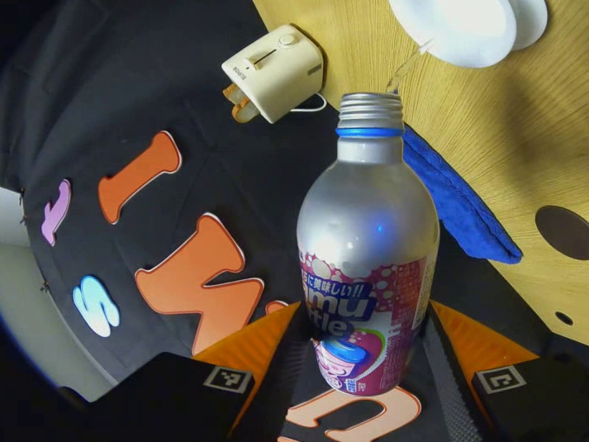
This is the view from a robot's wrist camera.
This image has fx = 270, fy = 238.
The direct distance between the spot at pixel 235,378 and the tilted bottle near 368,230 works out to 0.075 m.
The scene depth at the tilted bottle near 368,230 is 0.085 m.
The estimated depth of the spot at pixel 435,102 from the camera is 0.250 m.
